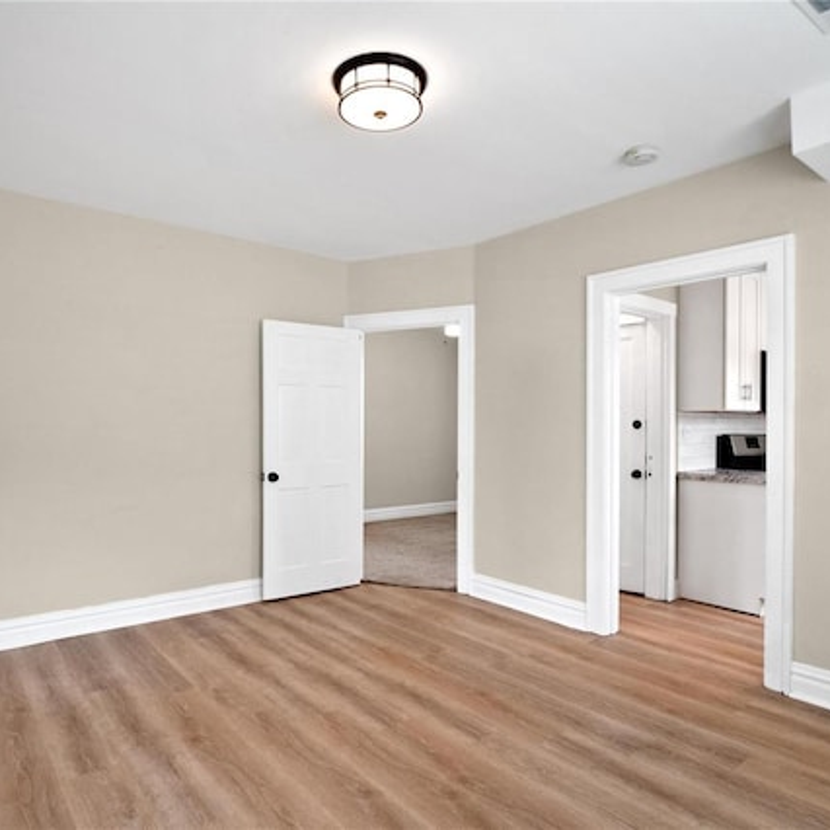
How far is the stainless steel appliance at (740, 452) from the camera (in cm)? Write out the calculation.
Edges: (715, 452), (765, 452)
Physical size ≈ 40.1 cm
Apparent size = 765 - 715 = 50 px
Focal length ≈ 620 px
Depth = focal length · physical size / apparent size = 620 · 40.1 / 50 = 497.2 cm
